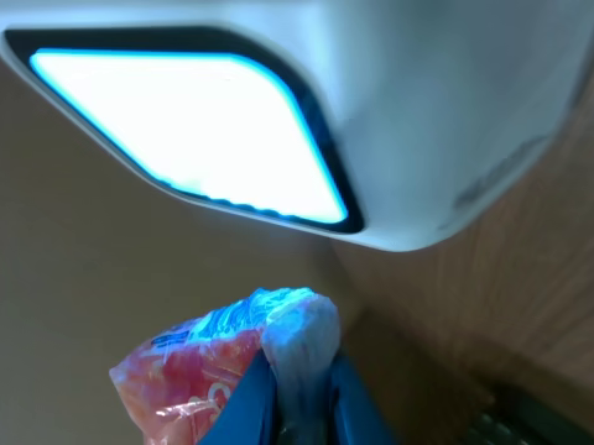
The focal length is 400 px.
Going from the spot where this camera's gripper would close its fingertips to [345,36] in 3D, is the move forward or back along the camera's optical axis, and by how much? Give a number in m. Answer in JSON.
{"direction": "back", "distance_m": 0.035}

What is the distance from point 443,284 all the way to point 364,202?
258 mm

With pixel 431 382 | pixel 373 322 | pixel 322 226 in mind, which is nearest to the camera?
pixel 322 226

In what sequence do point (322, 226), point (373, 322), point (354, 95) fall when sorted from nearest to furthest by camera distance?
point (354, 95)
point (322, 226)
point (373, 322)

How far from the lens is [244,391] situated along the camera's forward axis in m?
0.07

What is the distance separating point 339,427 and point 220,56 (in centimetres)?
6.5

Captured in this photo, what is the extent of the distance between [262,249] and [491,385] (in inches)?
15.23

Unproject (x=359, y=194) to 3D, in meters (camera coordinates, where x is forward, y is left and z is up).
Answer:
(0.095, -0.015, 0.007)

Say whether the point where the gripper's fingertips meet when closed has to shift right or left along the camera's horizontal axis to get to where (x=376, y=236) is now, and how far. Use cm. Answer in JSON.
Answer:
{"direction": "right", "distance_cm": 2.1}

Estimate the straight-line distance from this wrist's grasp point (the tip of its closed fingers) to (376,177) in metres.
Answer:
0.05

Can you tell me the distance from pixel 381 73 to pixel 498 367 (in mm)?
460

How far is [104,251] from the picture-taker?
0.31 metres

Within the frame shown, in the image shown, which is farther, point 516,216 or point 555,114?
point 516,216

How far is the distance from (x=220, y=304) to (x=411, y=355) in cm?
54.5

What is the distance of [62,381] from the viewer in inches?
12.40

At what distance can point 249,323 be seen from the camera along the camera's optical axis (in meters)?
0.09

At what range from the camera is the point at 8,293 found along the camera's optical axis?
0.29 m

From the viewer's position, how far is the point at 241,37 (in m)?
0.06

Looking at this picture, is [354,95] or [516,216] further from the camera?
[516,216]

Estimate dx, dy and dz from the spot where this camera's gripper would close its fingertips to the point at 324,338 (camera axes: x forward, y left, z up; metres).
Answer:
(-0.013, -0.004, 0.011)

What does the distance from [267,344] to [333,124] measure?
0.04 m

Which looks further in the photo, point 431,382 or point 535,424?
point 431,382

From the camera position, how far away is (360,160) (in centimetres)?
8.2

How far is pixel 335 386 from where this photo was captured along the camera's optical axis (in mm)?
73

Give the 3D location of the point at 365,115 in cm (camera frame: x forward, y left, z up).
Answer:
(7.1, -1.2, 1.9)

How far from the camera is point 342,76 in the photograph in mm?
63

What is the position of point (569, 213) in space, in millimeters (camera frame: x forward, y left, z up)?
(149, -104, 4)
